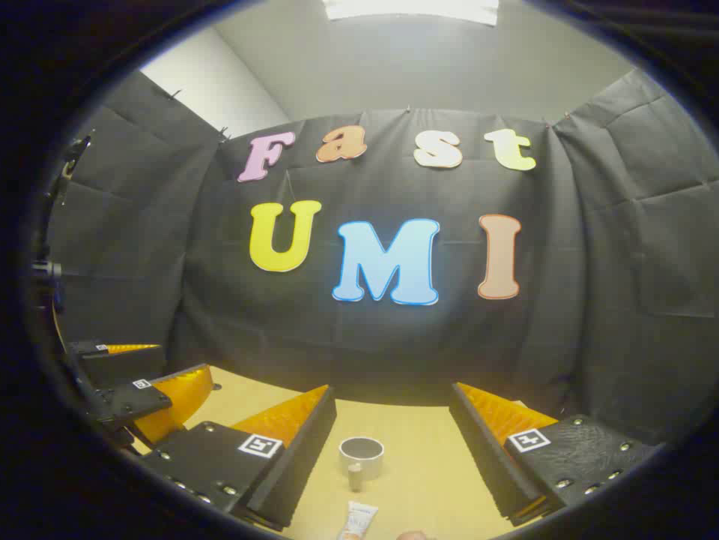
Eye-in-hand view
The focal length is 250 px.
Question: How far is the point at (299, 271) from where the picture was taken (millimeters)?
Answer: The depth is 823 millimetres.

Question: I want to know how far the point at (440, 317) is from the point at (234, 164). Answer in millimeters.
Answer: The distance is about 1229 millimetres.

Question: camera to the point at (458, 329) distance pls
Answer in millimeters.
Answer: It's about 673 millimetres away.

Question: Say how far the point at (428, 124) is from the point at (299, 271). Answer in millimeters.
Answer: They're about 935 millimetres apart.

Question: Depth check: which is nearer the camera, the point at (234, 164) or the point at (419, 173)?
Answer: Should be the point at (419, 173).

Question: Of the point at (428, 124) and the point at (360, 403), which lies nearer to the camera?
Answer: I'd say the point at (360, 403).

Question: Please estimate how far the point at (419, 173) lies from the point at (458, 329). Answer in millimeters.
Answer: They're about 650 millimetres apart.

